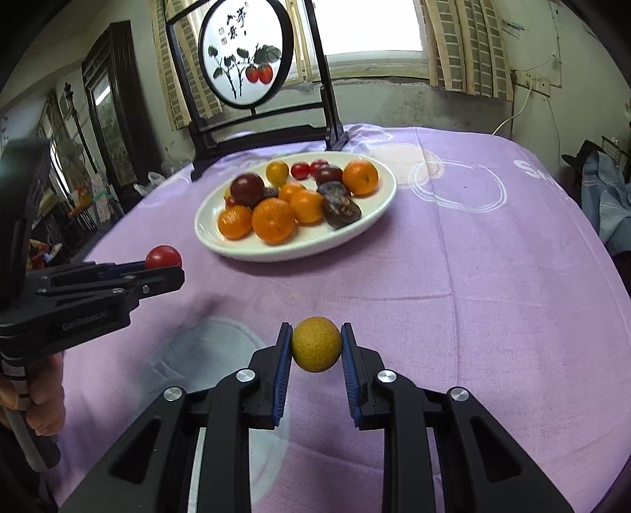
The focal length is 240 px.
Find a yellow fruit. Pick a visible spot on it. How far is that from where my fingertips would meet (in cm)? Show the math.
Where the fingertips would meet: at (318, 335), depth ≈ 12.9 cm
Yellow fruit: at (316, 343), depth ≈ 10.5 cm
Ahead = object depth − fingertip depth = 10.5 − 12.9 = -2.4 cm
Right of the fingertips ≈ -0.1 cm
Down from the fingertips ≈ -0.3 cm
Total distance = √(ahead² + right² + down²) = √((-2.4)² + (-0.1)² + (-0.3)²) = 2.4 cm
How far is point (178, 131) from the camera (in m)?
1.184
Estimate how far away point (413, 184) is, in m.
0.301
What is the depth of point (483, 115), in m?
0.693
